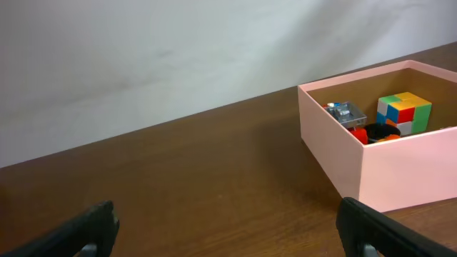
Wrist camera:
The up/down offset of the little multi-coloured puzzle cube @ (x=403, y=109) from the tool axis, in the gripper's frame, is 2.1 inches down.
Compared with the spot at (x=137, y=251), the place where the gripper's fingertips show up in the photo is higher.
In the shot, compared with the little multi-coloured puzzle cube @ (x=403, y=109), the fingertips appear lower.
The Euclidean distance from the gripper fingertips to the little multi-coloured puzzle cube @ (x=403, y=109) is 14.6 inches.
